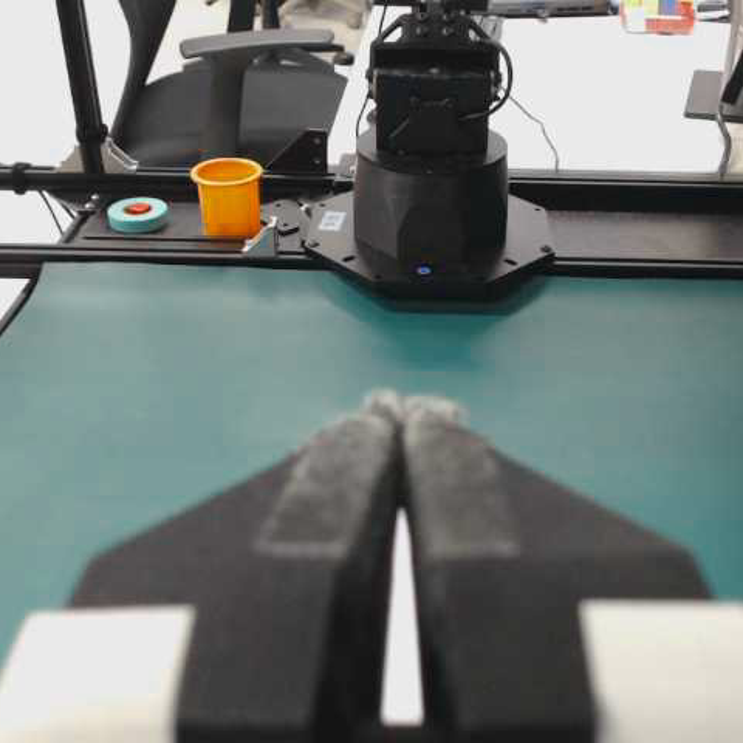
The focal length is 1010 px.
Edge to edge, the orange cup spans 5 cm.
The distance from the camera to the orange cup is 87 cm.
